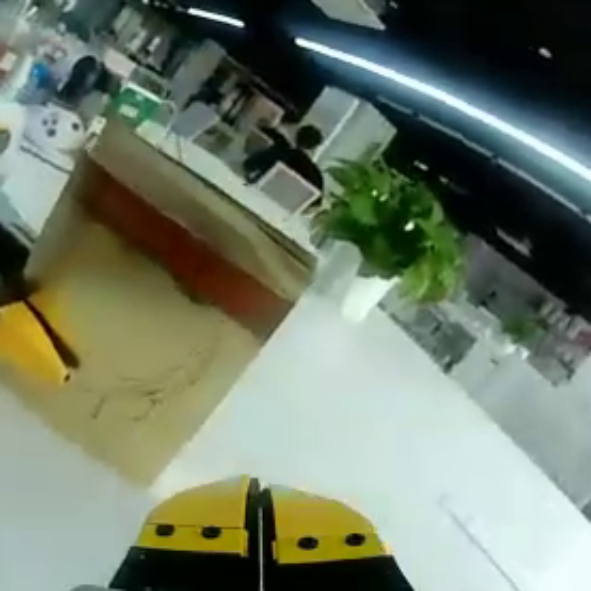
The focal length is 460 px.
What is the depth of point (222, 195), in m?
0.204
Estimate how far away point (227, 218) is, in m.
0.197
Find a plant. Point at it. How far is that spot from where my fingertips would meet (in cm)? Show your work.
Where the fingertips would meet: pixel (315, 450), depth ~ 12.8 cm
Plant: pixel (382, 210), depth ~ 83.3 cm
Forward = object depth - fingertip depth = 83.3 - 12.8 = 70.5 cm
Right of the fingertips ~ 18.6 cm
Down from the fingertips ~ -15.8 cm
Straight-line distance = sqrt(forward**2 + right**2 + down**2) = sqrt(70.5**2 + 18.6**2 + (-15.8)**2) = 74.6 cm
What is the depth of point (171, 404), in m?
0.221
